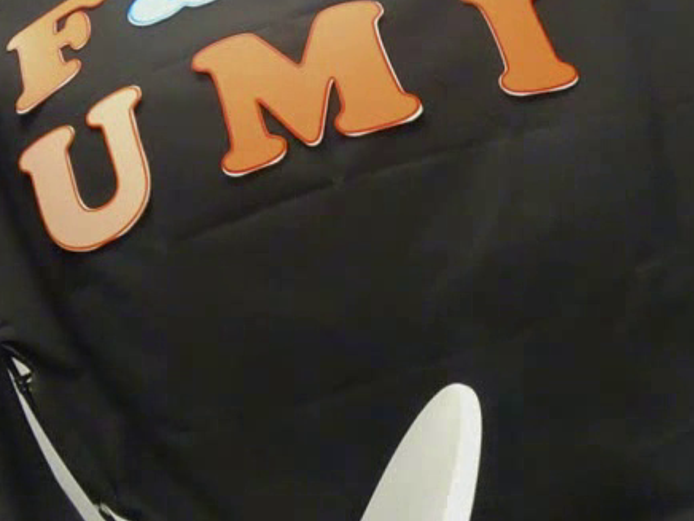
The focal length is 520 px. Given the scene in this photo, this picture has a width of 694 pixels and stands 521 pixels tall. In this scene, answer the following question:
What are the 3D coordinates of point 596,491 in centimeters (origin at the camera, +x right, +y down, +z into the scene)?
(49.5, 52.6, 86.5)

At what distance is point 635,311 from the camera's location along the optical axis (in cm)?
84.5

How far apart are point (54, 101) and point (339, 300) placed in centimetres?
81.1

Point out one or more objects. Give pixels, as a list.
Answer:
- toilet lid (422, 481)

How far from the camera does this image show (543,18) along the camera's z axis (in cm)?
85.4

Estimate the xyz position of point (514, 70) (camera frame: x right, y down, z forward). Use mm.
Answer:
(280, -405, 856)

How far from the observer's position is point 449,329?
884 millimetres

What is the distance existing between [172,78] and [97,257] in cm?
41.8

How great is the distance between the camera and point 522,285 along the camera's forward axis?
0.866m

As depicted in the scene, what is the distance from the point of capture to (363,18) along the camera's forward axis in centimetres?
88.0

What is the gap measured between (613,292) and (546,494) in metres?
0.482

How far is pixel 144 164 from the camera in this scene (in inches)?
37.21

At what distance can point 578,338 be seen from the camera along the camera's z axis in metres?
0.858

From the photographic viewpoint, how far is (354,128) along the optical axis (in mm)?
889

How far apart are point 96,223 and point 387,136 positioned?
0.590 meters
